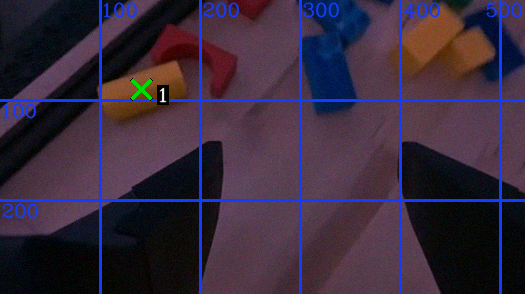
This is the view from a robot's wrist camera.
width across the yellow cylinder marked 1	0.03 m.
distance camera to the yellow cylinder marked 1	0.29 m.
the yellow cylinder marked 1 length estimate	0.06 m.
